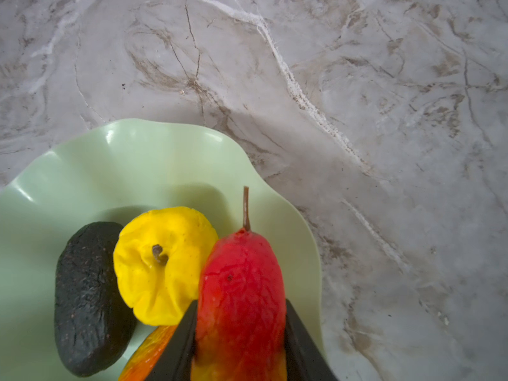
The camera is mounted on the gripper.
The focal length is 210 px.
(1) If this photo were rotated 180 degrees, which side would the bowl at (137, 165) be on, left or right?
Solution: right
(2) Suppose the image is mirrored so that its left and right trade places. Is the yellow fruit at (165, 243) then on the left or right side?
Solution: right
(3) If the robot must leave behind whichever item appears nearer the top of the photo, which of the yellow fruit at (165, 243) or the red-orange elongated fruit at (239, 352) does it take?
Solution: the red-orange elongated fruit
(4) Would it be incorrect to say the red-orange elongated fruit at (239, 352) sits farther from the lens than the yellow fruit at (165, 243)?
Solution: yes
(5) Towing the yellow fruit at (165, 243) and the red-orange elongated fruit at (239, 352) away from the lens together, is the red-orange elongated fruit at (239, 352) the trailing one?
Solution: yes
